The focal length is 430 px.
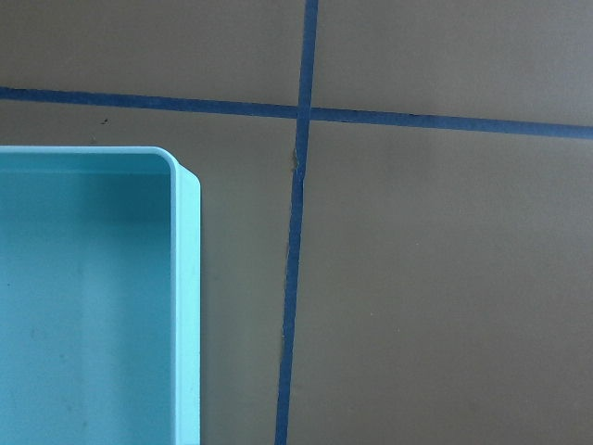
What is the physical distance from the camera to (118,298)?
13.97 inches

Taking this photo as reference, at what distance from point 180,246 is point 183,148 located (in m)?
0.11

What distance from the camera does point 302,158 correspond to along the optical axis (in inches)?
13.87

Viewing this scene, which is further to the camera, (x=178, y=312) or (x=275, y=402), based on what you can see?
(x=275, y=402)

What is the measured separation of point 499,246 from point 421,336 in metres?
0.10

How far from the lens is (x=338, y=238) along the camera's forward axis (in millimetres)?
356

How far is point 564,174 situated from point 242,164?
26.7cm

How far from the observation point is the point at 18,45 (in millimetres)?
347

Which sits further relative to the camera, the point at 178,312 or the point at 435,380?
the point at 435,380

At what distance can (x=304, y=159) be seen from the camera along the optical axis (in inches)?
13.88

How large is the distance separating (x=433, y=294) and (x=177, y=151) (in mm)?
243

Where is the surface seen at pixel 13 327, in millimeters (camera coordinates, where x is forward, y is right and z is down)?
(355, -237, 89)

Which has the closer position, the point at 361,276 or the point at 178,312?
the point at 178,312

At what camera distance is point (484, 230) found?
0.36 metres

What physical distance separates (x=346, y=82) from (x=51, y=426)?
379 mm

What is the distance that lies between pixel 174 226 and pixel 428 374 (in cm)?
24.7

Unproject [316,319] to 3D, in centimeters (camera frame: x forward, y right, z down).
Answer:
(36.0, 1.6, 8.3)

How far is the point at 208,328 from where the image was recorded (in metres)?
0.36

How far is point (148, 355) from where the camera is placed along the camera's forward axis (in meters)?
0.36

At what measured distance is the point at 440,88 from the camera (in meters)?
0.35

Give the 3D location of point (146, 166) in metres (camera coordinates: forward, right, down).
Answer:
(0.330, -0.116, -0.042)
